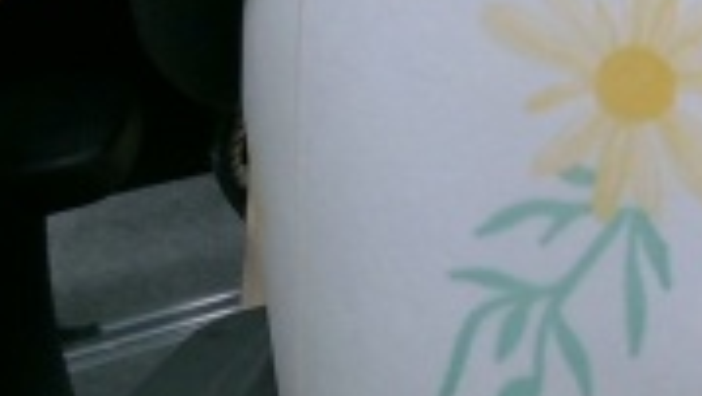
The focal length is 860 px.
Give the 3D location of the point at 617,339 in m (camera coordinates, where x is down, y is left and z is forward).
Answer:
(0.010, -0.019, 0.057)

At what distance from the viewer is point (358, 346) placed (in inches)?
2.65

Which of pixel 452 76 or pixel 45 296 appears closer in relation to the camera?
pixel 452 76

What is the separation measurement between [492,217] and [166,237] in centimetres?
168.4

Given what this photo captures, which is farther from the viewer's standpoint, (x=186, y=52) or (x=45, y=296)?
(x=45, y=296)

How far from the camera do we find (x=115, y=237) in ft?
5.767

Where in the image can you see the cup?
[582, 284]

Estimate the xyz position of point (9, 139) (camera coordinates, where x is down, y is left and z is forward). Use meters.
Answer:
(-0.021, 0.127, 0.365)

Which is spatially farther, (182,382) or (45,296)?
(45,296)

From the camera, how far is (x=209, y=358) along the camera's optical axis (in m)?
0.087

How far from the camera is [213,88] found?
3.64 inches

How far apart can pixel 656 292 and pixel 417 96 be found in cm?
2.2

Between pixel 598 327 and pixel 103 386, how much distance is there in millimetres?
1416

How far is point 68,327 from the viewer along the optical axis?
60.23 inches

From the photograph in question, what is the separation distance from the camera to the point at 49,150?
35.6 centimetres

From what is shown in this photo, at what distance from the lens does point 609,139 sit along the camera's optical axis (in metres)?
0.060

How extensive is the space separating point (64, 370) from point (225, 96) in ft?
1.253

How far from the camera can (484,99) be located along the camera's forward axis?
62 millimetres
